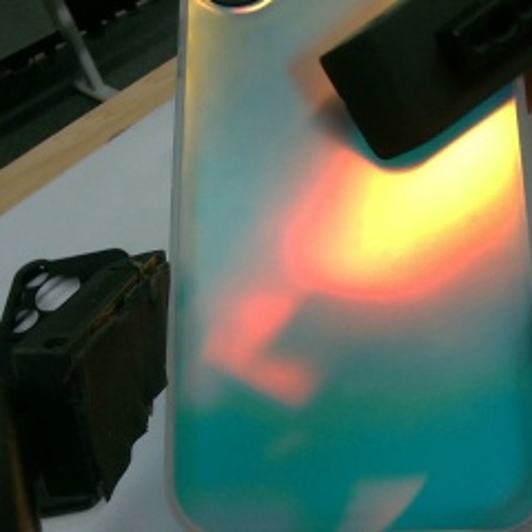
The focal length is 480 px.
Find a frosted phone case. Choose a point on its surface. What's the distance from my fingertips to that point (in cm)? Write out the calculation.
Where the fingertips would meet: pixel (349, 298), depth ≈ 11.4 cm
Frosted phone case: pixel (362, 417), depth ≈ 9.0 cm
Forward = object depth - fingertip depth = 9.0 - 11.4 = -2.4 cm
Right of the fingertips ≈ 0.1 cm
Down from the fingertips ≈ 2.1 cm
Distance = sqrt(forward^2 + right^2 + down^2) = sqrt((-2.4)^2 + 0.1^2 + 2.1^2) = 3.2 cm
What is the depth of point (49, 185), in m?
0.393
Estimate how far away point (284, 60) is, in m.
0.112
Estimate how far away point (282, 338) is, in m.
0.094
